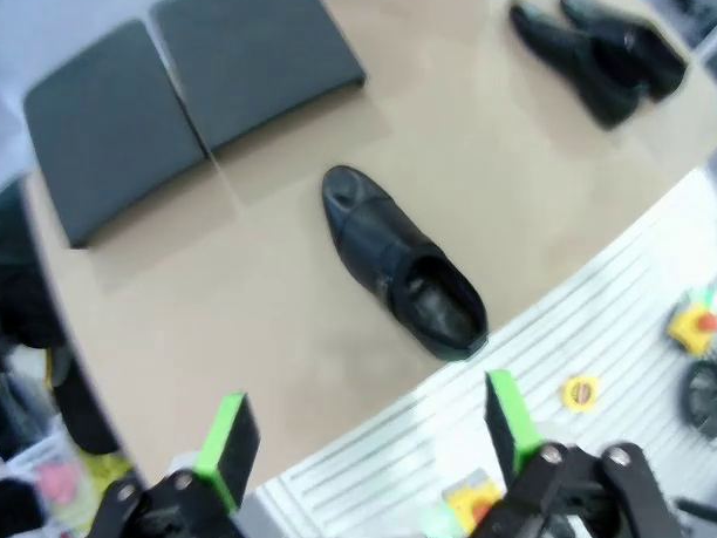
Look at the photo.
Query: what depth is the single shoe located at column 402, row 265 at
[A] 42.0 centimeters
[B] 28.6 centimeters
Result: A
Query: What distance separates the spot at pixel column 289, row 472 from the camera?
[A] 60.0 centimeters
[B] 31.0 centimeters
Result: A
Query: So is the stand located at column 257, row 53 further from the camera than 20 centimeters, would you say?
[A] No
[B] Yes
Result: B
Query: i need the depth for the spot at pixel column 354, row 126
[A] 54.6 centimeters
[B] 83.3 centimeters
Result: A
